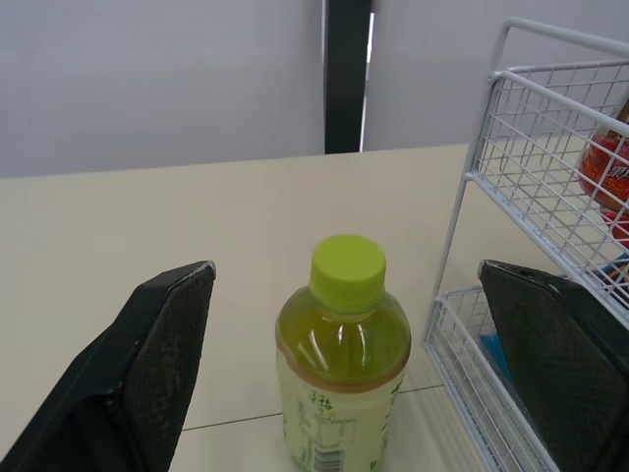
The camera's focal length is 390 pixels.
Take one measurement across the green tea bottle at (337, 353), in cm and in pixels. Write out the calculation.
Real size ≈ 6.0 cm
Edges: (277, 353), (410, 353)
Size in pixels = 410 - 277 = 133 px
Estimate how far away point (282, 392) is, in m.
0.193
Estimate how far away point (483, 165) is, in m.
0.212
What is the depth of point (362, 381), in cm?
15.9
